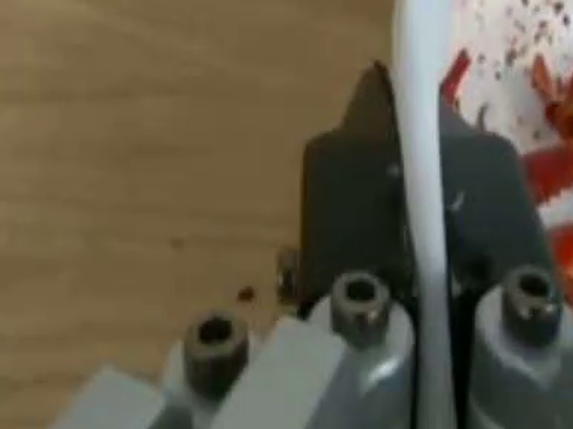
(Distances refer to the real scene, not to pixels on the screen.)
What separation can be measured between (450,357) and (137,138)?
0.10m

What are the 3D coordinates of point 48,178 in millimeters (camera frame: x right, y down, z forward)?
(-57, -7, 177)

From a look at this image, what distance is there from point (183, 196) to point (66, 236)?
28 mm

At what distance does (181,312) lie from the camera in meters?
0.17

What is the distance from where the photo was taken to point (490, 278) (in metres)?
0.11

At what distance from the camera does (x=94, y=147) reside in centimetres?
18.1

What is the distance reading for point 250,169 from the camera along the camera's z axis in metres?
0.19

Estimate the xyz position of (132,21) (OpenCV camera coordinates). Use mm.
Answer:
(-41, -39, 193)

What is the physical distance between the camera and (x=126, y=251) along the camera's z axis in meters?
0.18

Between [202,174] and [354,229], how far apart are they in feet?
0.26

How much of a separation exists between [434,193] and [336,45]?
9.9cm

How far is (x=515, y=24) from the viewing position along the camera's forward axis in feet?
0.70

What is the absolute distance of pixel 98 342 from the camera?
0.17m

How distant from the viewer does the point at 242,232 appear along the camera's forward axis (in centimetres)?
18.4

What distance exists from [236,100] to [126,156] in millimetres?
31

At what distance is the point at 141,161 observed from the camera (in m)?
0.18

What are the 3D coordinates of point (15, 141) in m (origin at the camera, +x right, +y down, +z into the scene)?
(-0.065, -0.014, 0.178)
